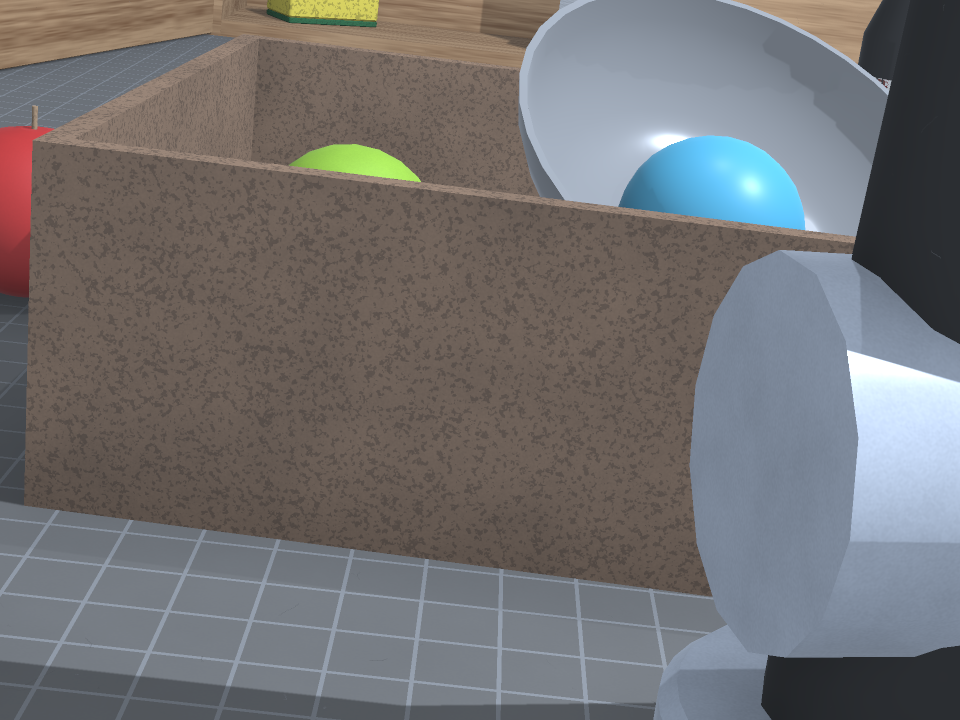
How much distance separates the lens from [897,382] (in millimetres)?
301

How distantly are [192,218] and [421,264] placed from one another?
0.232ft

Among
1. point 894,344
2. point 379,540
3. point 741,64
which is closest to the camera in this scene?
point 894,344

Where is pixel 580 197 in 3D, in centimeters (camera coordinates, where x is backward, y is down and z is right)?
(-59.4, -6.2, 3.8)

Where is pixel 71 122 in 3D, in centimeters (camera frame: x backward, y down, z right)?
(-50.2, -7.6, -13.1)

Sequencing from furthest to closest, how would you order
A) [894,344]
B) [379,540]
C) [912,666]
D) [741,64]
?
[741,64]
[379,540]
[912,666]
[894,344]

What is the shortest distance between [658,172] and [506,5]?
1.288 m

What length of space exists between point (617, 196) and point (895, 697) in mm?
304

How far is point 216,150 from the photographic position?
2.239 ft

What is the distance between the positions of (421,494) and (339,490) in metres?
0.026

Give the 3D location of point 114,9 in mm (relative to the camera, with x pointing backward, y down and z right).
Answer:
(-1431, -321, -335)

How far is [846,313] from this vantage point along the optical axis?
308 millimetres

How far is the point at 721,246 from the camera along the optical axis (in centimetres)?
46.5

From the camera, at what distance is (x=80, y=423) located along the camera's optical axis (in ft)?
1.630

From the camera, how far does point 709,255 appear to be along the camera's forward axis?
0.466 meters

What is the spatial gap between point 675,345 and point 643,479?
45mm

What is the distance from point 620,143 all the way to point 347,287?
7.29 inches

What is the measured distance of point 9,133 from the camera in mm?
692

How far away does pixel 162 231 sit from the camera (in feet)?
1.560

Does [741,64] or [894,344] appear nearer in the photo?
[894,344]

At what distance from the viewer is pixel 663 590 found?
0.501 meters

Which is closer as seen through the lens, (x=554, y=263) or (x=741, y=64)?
(x=554, y=263)
